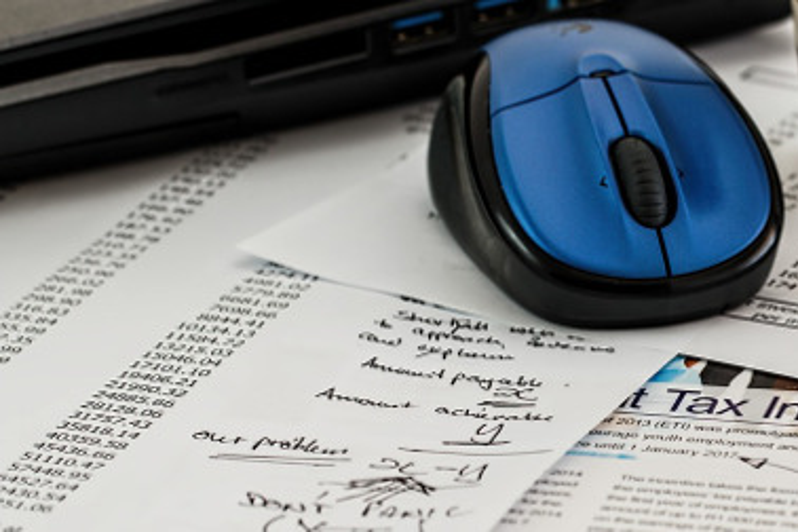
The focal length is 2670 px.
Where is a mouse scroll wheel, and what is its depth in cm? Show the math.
Location: (642, 182)
Edge pixels: (625, 138), (661, 226)
Span in pixels = sqrt((661 - 625)**2 + (226 - 138)**2) = 95 px
Physical span ~ 1.8 cm
Distance = focal length * physical span / span in pixels = 2670 * 1.8 / 95 = 50.6 cm
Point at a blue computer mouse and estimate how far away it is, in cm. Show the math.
Location: (602, 178)
Edge pixels: (446, 98), (771, 258)
Span in pixels = sqrt((771 - 446)**2 + (258 - 98)**2) = 362 px
Physical span ~ 6.9 cm
Distance = focal length * physical span / span in pixels = 2670 * 6.9 / 362 = 50.9 cm
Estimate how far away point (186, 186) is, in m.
0.581
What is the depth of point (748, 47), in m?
0.641
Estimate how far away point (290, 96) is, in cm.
58.9
